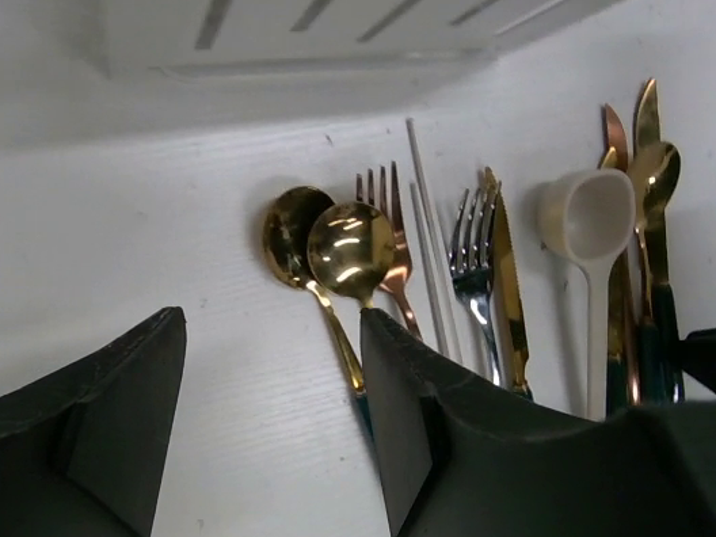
### Still short of the fork at column 396, row 280 after the jaws advance 0.1 m straight ahead?
A. No B. Yes
A

### Quick sanity check: is the gold knife at column 505, row 256 closer than 0.1 m to the end effector tips?
A. No B. Yes
A

### Side offset from my fingertips to the gold spoon at column 350, row 246?
A. right 0.031 m B. left 0.031 m
A

### Should the jaws be shifted right to match up with the fork at column 396, row 280?
A. Yes B. No
A

